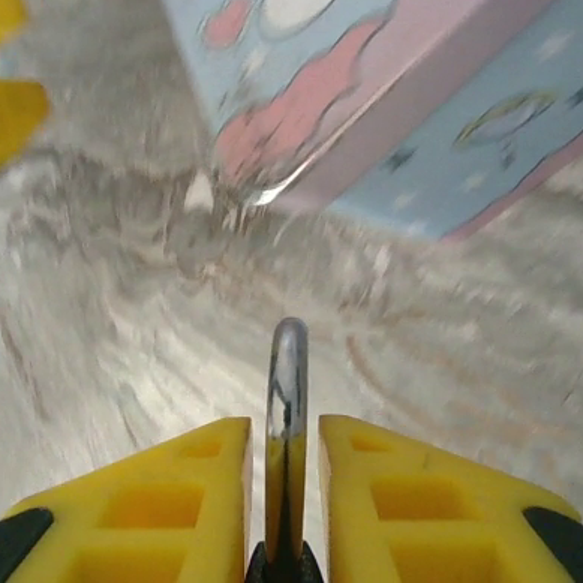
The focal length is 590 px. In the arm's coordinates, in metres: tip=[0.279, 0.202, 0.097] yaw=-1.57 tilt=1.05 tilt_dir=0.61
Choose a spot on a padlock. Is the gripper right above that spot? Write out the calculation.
Padlock: at (288, 381)
Spot straight below the gripper: (510, 437)
Error right in the picture ≈ 0.009 m, ignoring height (the point only appears left of the landing spot because of the viewpoint)
Error up in the picture ≈ 0.009 m
Picture right, in the arm's axes = (cos(yaw), sin(yaw)) = (cos(-1.57), sin(-1.57)) = (0.001, -1.000)
Picture up, in the arm's axes = (-sin(yaw), cos(yaw)) = (1.000, 0.001)
Move = error right * picture right + error up * picture up = 0.009 * (0.001, -1.000) + 0.009 * (1.000, 0.001) = (0.009, -0.009) m
New position = tip + move = (0.279, 0.202) + (0.009, -0.009) = (0.288, 0.193) m
Length of the move = sqrt(0.009^2 + (-0.009)^2) = 0.013 m
Lined up (within 0.02 m)? 0.013 < 0.02, so yes
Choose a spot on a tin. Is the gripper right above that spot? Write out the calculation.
Tin: at (430, 60)
Spot straight below the gripper: (510, 437)
Error right in the picture ≈ 0.028 m, ignoring height (the point only appears left of the landing spot because of the viewpoint)
Error up in the picture ≈ 0.062 m
Picture right, in the arm's axes = (cos(yaw), sin(yaw)) = (cos(-1.57), sin(-1.57)) = (0.001, -1.000)
Picture up, in the arm's axes = (-sin(yaw), cos(yaw)) = (1.000, 0.001)
Move = error right * picture right + error up * picture up = 0.028 * (0.001, -1.000) + 0.062 * (1.000, 0.001) = (0.062, -0.028) m
New position = tip + move = (0.279, 0.202) + (0.062, -0.028) = (0.341, 0.174) m
Length of the move = sqrt(0.062^2 + (-0.028)^2) = 0.068 m
Lined up (within 0.02 m)? 0.068 >= 0.02, so no
